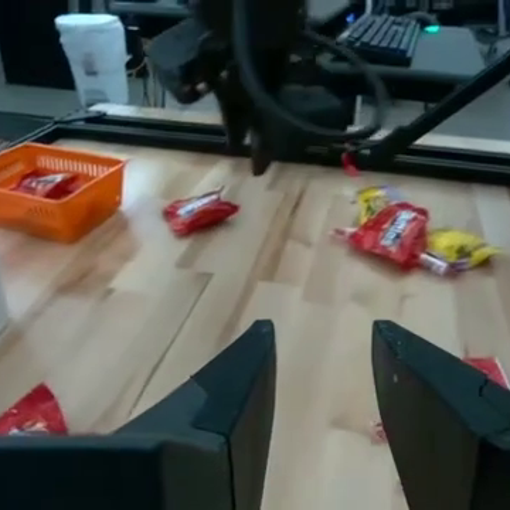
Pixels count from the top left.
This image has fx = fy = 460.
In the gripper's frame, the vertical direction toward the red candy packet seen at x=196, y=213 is down.
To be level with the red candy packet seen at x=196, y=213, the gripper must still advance 39.6 centimetres.
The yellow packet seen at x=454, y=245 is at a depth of 46.0 centimetres.
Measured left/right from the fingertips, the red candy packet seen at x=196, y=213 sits 10.7 centimetres left.
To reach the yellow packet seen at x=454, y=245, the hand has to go right.
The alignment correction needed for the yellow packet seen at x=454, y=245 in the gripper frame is 16.0 centimetres right and 8.9 centimetres down.
